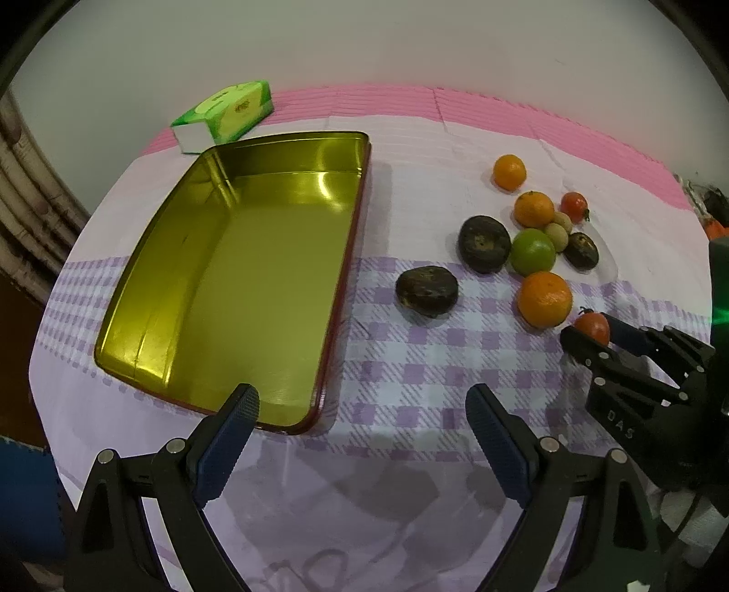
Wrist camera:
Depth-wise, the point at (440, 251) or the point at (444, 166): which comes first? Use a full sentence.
Between the point at (440, 251) and the point at (444, 166), the one that comes first in depth is the point at (440, 251).
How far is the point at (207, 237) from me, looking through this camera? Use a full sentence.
The camera's distance to the point at (207, 237) comes out to 23.2 cm.
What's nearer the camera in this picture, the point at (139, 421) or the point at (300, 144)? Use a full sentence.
Comparing the point at (139, 421) and the point at (300, 144), the smaller distance from the camera belongs to the point at (139, 421).
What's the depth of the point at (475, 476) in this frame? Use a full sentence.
The estimated depth of the point at (475, 476) from the camera is 13.8 cm.
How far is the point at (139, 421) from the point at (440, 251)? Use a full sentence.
The direct distance between the point at (139, 421) and the point at (440, 251) works out to 27.8 cm.
